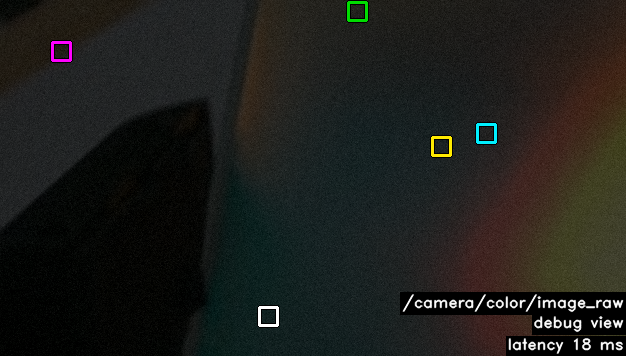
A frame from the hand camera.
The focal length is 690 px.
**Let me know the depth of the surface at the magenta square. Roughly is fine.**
Roughly 43 centimetres

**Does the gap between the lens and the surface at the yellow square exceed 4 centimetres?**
Yes

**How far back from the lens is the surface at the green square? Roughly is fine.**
Roughly 11 centimetres

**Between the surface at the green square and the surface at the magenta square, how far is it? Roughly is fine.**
Roughly 36 centimetres

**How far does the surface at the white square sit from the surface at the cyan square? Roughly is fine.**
Roughly 4 centimetres

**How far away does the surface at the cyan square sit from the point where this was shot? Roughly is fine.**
Roughly 10 centimetres

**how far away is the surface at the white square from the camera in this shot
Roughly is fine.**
Roughly 10 centimetres

